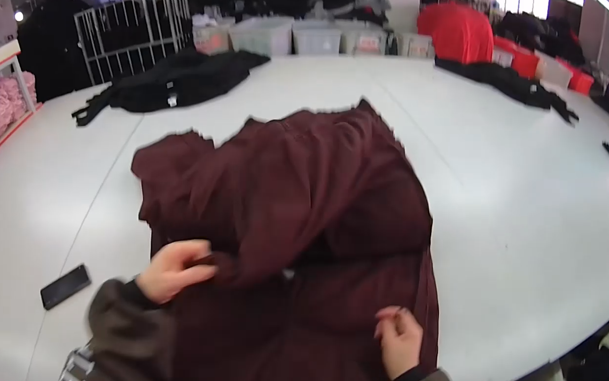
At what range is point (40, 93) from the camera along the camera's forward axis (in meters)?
5.073

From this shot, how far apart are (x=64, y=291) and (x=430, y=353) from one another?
83.1cm

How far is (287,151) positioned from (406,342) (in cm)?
34.9

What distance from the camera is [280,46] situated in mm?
3988

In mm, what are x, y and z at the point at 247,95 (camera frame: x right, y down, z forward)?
(-273, -465, 1411)

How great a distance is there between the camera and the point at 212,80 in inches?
55.81

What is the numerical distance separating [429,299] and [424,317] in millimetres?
47

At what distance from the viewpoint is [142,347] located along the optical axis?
28.7 cm

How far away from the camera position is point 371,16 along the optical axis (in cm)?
463.7

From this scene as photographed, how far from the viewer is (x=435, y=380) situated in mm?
340

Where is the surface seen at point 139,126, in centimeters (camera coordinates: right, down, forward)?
(-76.3, -30.7, 123.7)

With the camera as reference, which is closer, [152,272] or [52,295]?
[152,272]

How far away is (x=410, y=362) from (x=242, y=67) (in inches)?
63.38

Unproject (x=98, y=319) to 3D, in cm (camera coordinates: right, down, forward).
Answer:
(-25.2, 16.2, 28.6)

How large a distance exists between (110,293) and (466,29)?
5472mm

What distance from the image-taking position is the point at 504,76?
171.3 centimetres

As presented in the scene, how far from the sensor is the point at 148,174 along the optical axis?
2.401ft

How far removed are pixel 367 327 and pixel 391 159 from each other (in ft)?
1.118

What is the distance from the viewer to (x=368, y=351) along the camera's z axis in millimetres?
423
